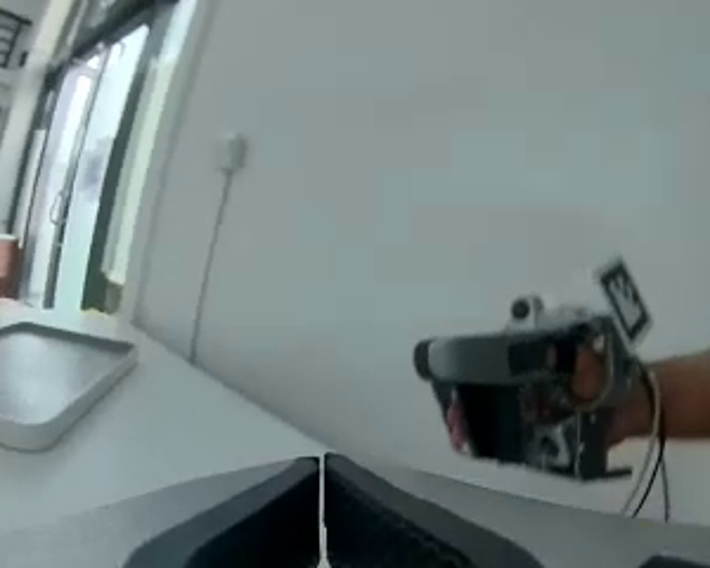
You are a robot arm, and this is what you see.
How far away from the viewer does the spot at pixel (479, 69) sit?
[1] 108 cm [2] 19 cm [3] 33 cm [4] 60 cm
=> 4
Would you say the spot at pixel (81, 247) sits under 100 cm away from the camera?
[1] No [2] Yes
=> 1
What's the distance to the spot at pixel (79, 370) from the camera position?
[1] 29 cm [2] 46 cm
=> 2
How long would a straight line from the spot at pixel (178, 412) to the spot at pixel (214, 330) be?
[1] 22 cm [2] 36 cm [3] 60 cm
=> 2
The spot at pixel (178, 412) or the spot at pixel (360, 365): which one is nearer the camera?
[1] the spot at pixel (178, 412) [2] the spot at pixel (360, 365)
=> 1
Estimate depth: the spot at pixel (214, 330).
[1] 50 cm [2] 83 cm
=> 2
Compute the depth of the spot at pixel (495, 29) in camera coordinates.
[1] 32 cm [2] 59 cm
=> 2
